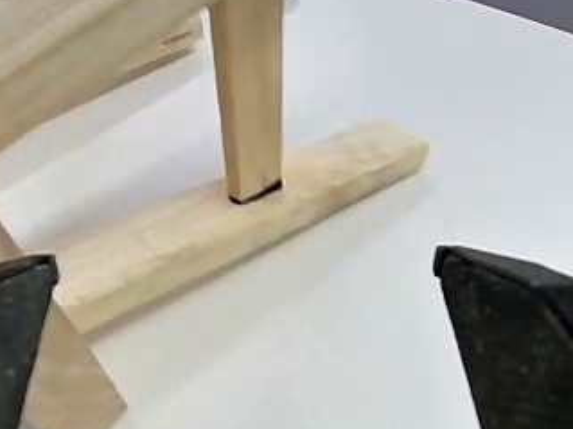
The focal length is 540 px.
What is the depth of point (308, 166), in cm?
25.1
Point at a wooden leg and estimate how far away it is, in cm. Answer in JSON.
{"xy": [248, 17], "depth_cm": 17.5}
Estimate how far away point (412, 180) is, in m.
0.27
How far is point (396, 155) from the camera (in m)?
0.26
